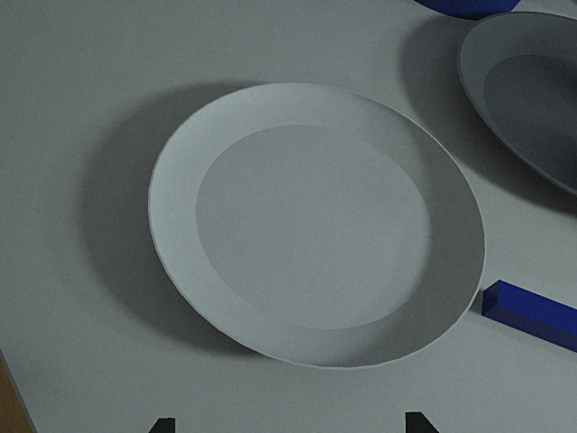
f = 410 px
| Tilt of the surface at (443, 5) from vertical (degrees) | 11 |
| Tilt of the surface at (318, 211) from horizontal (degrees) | 0 |
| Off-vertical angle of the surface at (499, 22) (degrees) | 48 |
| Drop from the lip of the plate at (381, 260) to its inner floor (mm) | 18 |
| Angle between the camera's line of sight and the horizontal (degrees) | 56 |
